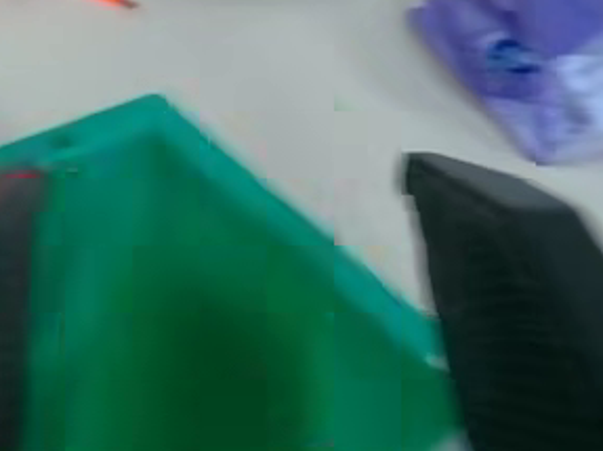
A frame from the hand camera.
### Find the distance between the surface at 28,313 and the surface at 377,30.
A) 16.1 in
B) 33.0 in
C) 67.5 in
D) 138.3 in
A

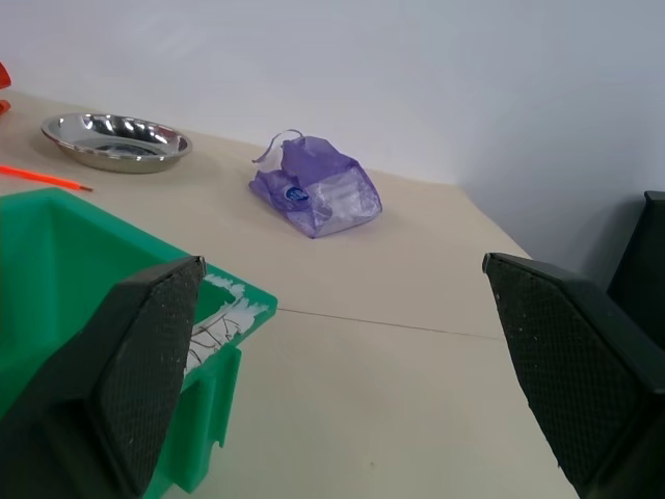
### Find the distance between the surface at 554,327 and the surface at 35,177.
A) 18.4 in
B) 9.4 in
A

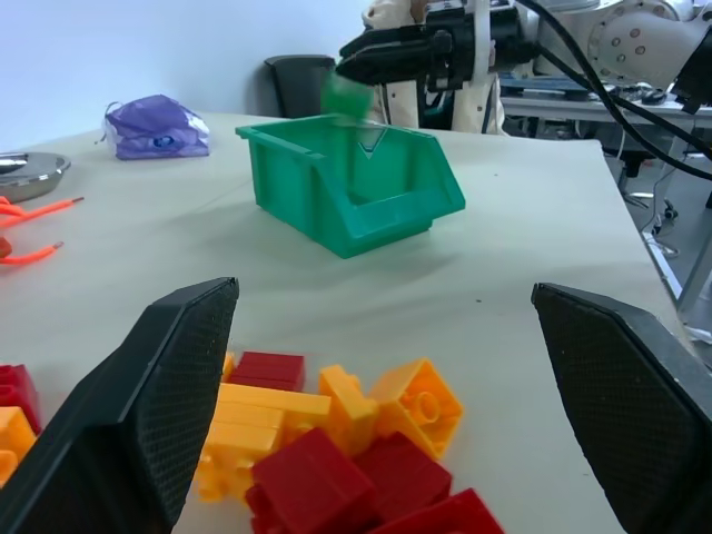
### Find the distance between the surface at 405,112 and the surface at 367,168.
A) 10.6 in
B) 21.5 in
B

